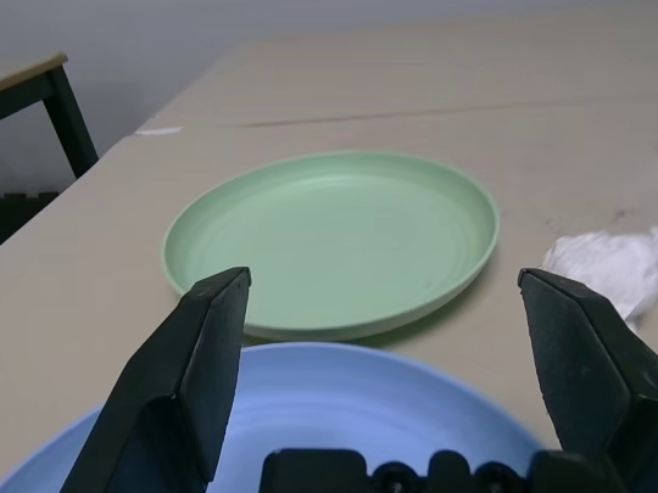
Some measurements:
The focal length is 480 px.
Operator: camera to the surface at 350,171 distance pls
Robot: 36.1 cm.
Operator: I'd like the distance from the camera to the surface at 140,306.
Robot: 27.3 cm.
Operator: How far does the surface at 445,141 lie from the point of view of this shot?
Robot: 43.3 cm.
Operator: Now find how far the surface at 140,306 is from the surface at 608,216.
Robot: 29.0 cm.
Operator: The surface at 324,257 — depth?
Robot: 28.5 cm.
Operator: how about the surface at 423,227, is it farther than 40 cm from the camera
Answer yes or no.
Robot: No.
